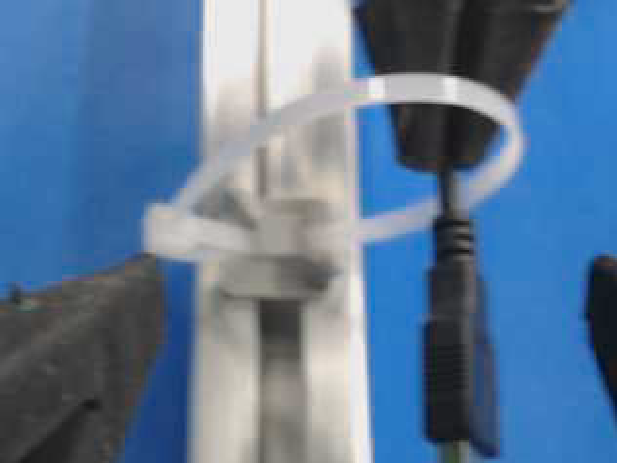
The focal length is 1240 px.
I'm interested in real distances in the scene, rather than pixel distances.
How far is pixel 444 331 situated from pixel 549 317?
0.10m

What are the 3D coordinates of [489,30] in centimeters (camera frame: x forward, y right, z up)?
(18.3, 2.7, 3.0)

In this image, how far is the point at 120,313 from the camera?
0.14 m

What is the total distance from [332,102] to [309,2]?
95 mm

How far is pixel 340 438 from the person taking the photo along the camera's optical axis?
19.9cm

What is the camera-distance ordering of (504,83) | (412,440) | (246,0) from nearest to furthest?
1. (504,83)
2. (412,440)
3. (246,0)

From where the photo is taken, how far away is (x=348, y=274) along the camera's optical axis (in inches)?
8.46

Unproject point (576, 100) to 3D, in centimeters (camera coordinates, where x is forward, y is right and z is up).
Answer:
(28.6, 6.2, 3.0)

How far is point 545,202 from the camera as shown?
0.27m

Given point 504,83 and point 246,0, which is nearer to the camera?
point 504,83

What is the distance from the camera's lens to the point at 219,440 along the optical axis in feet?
0.64

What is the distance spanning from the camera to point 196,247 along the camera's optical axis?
20.6cm

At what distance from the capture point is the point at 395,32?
17.8cm

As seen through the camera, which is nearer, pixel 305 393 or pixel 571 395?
pixel 305 393

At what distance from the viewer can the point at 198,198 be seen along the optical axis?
195mm

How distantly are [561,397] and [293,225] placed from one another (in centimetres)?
6.8

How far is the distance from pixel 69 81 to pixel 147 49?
0.02 metres

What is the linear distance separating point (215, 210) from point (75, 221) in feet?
0.14

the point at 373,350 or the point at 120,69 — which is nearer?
the point at 373,350

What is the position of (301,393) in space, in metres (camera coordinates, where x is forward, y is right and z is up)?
(0.203, -0.001, -0.027)

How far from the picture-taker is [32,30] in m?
0.27

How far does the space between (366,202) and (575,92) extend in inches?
2.44

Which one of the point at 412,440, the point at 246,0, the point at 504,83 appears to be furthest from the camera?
the point at 246,0
